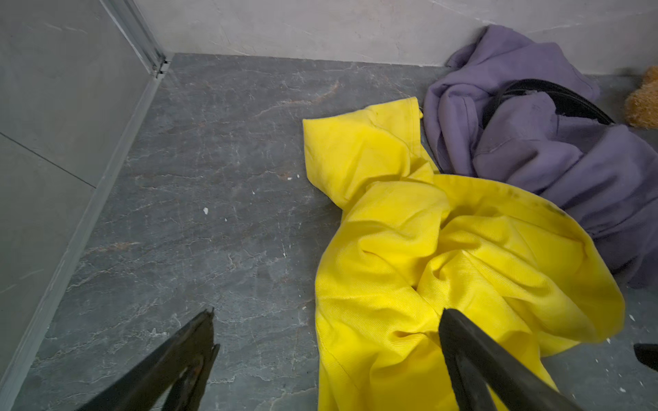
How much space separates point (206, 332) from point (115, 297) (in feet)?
1.003

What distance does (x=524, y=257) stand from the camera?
246mm

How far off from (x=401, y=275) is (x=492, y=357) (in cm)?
18.3

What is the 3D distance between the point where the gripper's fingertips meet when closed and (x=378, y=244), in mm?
150

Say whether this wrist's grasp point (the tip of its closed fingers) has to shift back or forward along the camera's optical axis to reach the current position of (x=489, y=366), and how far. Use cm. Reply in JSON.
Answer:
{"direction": "back", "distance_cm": 2.9}

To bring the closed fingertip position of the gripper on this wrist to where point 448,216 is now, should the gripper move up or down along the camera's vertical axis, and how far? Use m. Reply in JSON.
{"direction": "up", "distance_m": 0.025}

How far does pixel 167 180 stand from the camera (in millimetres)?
358

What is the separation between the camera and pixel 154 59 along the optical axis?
48.7 cm

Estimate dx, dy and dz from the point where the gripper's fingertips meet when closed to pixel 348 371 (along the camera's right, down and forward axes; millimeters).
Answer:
(20, 119, 142)

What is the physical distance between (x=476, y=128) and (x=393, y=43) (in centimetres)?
23.9

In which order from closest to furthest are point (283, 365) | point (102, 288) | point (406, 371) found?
point (406, 371) < point (283, 365) < point (102, 288)

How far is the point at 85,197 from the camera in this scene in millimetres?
380

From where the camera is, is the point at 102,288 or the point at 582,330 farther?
the point at 102,288

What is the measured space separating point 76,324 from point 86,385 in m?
0.067

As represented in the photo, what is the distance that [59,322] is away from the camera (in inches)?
10.86

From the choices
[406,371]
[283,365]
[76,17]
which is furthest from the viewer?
[76,17]

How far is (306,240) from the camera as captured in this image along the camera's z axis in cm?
32.5

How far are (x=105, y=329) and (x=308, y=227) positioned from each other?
0.267 meters

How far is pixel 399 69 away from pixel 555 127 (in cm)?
28.3

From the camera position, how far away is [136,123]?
40.3cm

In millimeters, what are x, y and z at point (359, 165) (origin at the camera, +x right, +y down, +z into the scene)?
(43, -39, 318)

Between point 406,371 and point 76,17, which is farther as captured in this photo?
point 76,17

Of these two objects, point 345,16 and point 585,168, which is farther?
point 345,16

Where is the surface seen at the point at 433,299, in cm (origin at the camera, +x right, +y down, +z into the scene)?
(10.5, 9.7, 23.0)

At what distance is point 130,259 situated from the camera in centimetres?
30.8

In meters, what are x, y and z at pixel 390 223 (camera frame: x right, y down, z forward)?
(0.071, 0.029, 0.263)

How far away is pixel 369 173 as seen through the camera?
0.319 m
